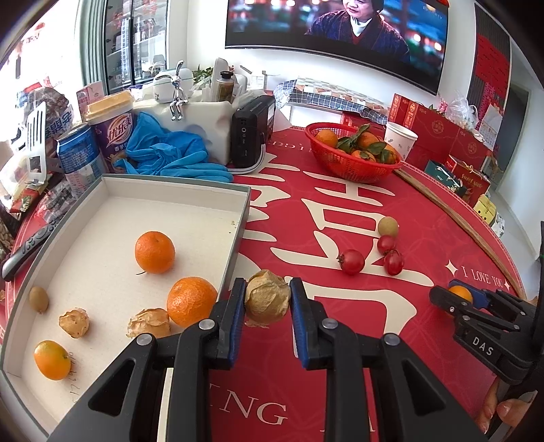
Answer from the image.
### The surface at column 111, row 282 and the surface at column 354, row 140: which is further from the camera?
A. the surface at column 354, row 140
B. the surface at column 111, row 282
A. the surface at column 354, row 140

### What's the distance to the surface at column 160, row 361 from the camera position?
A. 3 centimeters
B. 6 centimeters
B. 6 centimeters

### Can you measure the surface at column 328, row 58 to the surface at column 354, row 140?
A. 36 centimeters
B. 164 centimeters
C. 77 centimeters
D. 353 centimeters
B. 164 centimeters

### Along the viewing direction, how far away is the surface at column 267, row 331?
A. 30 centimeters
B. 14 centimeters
B. 14 centimeters

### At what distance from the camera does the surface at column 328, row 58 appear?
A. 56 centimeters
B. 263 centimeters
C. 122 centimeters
C. 122 centimeters

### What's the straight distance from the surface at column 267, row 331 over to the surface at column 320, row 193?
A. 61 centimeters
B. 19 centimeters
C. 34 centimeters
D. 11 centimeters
B. 19 centimeters

